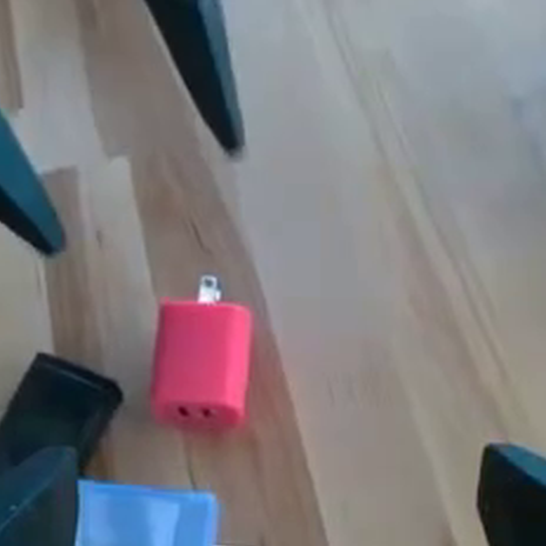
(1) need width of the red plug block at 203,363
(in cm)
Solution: 3.5 centimeters
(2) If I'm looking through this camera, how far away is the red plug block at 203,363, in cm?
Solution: 27.0 centimeters
